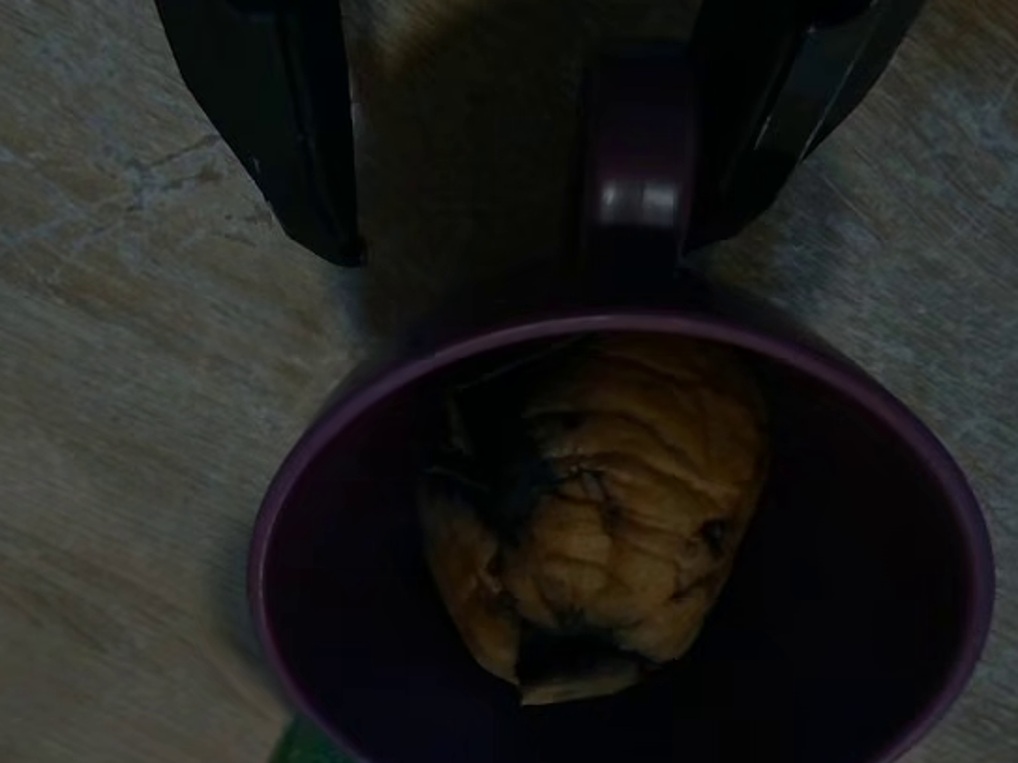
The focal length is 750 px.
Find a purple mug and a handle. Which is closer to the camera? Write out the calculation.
Purple mug: pixel (370, 672), depth ~ 13.6 cm
Handle: pixel (642, 113), depth ~ 8.2 cm
Comparison: 8.2 < 13.6
Closer: handle
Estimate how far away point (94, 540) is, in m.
0.222
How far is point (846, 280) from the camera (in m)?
0.154
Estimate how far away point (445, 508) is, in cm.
12.8
